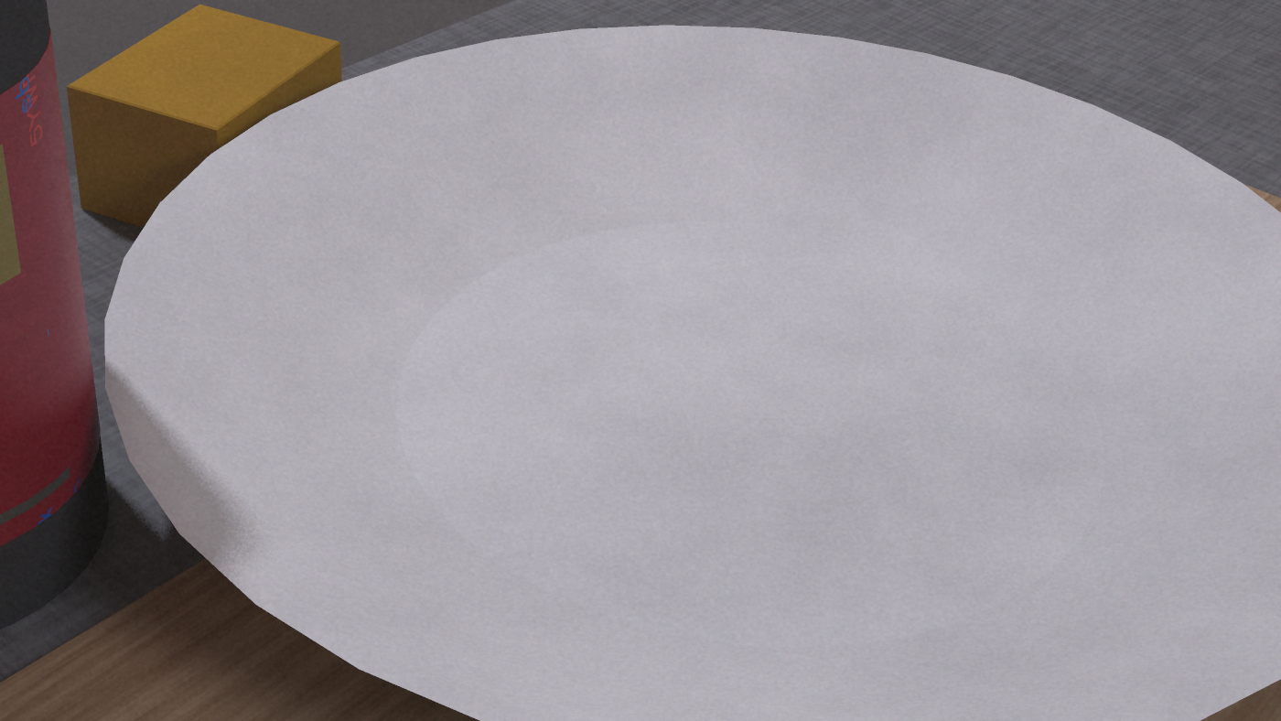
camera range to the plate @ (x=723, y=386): 33.5 cm
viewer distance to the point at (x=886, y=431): 32.7 cm
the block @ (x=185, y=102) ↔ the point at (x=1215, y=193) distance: 19.3 cm
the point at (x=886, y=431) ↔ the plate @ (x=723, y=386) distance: 2.9 cm
